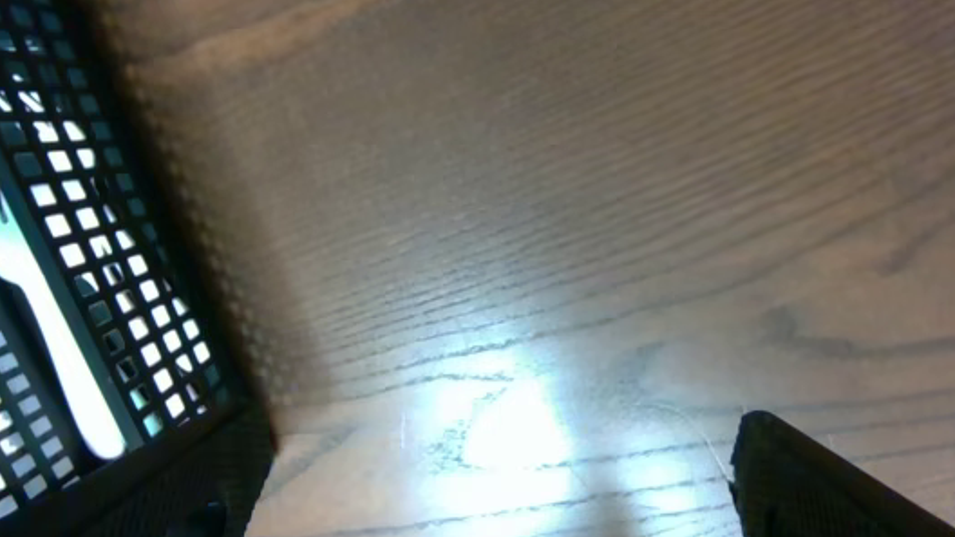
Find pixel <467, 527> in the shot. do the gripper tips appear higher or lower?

higher

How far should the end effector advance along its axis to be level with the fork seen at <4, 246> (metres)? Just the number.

0.184

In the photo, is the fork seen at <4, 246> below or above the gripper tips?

above

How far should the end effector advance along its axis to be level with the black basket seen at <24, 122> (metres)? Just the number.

0.142

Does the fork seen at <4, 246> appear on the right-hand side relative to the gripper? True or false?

false

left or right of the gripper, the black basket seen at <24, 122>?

left

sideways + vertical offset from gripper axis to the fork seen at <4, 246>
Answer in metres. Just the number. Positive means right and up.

(-0.242, -0.052)

